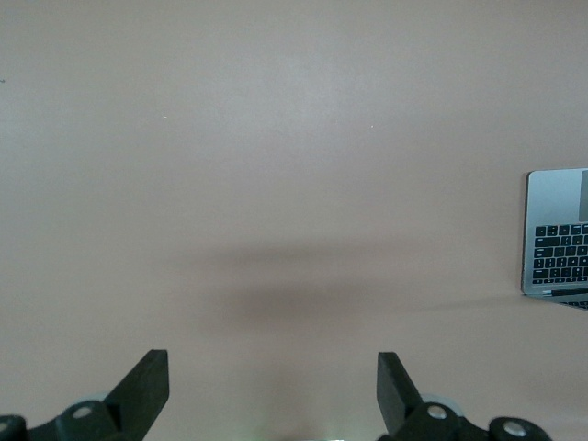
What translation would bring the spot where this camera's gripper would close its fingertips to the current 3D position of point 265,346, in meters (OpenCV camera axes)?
(-0.044, 0.154, 0.465)

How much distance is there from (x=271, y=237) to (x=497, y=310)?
1.349 ft

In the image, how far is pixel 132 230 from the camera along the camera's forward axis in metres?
0.595

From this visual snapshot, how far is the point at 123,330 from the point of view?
2.055 ft

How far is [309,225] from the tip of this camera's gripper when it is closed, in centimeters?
43.2

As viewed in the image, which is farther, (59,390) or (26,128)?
(59,390)

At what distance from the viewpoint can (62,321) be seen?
0.625 m

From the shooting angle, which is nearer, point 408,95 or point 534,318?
point 408,95

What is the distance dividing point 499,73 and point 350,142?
0.252 m

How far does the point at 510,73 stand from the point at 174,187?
0.561 metres

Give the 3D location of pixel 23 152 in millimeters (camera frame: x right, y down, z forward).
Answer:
(-445, -117, 575)

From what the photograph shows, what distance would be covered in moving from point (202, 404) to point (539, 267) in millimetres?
641

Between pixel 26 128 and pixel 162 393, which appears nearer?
pixel 162 393

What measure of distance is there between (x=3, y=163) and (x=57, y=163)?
0.291ft

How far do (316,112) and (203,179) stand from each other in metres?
0.211

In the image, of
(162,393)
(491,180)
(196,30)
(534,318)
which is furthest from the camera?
(534,318)

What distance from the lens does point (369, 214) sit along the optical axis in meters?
0.587

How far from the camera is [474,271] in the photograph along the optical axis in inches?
23.71

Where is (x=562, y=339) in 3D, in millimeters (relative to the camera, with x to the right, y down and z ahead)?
(469, 203, 622)

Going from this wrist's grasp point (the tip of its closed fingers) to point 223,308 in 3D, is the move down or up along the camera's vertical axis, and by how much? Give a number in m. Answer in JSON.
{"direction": "down", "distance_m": 0.083}

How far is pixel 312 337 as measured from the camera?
0.625m

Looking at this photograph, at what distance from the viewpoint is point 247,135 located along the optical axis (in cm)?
56.7

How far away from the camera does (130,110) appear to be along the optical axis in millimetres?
562

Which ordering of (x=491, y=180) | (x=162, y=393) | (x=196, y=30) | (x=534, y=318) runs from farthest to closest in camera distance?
(x=534, y=318) → (x=491, y=180) → (x=196, y=30) → (x=162, y=393)

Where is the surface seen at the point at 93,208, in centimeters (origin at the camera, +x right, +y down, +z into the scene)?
(-33.9, -2.8, 58.9)

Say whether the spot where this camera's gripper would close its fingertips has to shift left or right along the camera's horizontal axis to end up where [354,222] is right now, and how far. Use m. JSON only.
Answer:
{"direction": "right", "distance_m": 0.105}

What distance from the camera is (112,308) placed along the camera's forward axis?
2.032 ft
